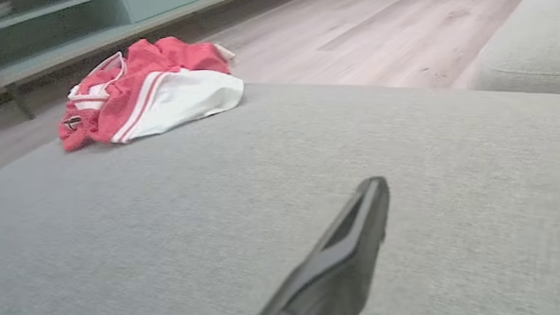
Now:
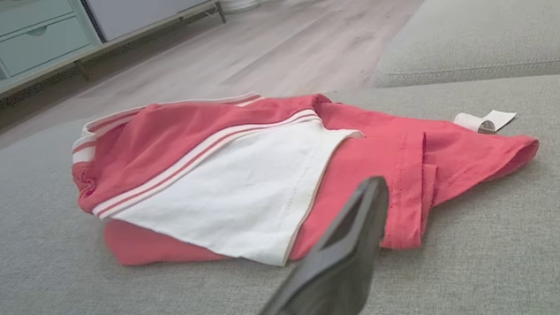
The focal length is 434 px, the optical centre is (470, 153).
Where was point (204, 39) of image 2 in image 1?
[307, 1]
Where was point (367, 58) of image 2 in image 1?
[460, 36]
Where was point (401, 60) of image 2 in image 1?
[511, 57]
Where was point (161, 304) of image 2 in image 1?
out of view
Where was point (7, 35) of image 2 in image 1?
out of view
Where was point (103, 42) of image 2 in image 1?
out of view
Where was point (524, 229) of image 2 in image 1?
out of view
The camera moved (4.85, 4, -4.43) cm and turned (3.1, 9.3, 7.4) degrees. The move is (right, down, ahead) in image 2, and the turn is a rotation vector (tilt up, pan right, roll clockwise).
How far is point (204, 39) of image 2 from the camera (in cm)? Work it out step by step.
Same point in image 1: (307, 1)
Lens distortion: small
With the camera's turn undone = (307, 1) rotated by (-3.1, -9.3, -7.4) degrees = (206, 44)
Parallax in y = 44 - 39 = 5 px, too small to triangulate
Depth by eye ≈ 253.6 cm
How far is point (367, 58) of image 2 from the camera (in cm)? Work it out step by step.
Same point in image 1: (460, 36)
Lens distortion: small
With the camera's turn undone = (460, 36) rotated by (-3.1, -9.3, -7.4) degrees = (376, 66)
Parallax in x = 376 - 367 = 9 px, too small to triangulate
Depth by eye ≈ 184.8 cm
